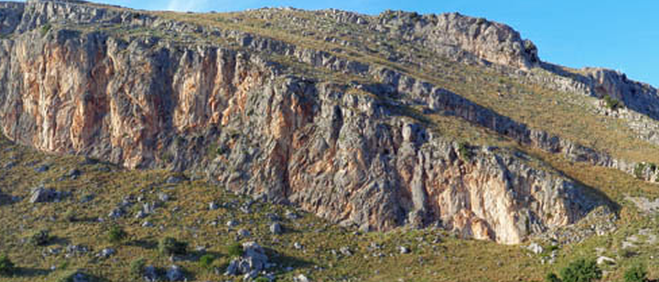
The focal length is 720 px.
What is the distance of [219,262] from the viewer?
6331cm

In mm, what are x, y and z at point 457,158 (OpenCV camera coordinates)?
(13085, 1781, 72936)

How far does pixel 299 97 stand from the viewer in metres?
79.5

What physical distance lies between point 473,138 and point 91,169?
41.5 meters

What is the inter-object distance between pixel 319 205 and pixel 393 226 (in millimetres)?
8345

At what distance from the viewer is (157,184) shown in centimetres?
7837

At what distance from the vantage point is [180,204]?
245 feet

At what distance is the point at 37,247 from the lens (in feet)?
222

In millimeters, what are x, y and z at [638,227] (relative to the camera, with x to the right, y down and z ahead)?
(28194, 7836, 63148)

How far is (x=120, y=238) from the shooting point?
6759 cm

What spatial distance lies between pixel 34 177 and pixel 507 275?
2033 inches

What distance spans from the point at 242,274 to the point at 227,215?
12.0 metres

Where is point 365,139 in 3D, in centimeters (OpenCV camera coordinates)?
(385, -12, 7595)

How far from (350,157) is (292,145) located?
23.7ft

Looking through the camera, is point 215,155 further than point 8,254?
Yes

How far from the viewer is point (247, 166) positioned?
3085 inches

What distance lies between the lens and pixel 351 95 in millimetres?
79314

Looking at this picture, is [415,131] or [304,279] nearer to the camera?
[304,279]

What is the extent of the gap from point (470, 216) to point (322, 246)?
50.0 feet

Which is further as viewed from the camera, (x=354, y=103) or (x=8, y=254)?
(x=354, y=103)

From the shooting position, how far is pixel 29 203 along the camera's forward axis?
76153mm
